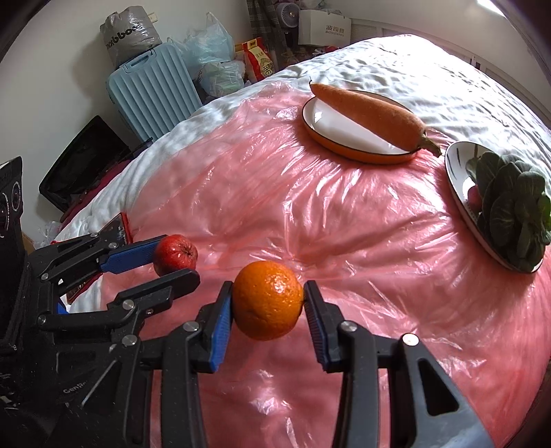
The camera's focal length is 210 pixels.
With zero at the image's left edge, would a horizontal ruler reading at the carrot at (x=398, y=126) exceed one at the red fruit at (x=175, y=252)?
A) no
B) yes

B

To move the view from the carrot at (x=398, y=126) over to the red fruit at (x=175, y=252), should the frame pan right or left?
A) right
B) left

B

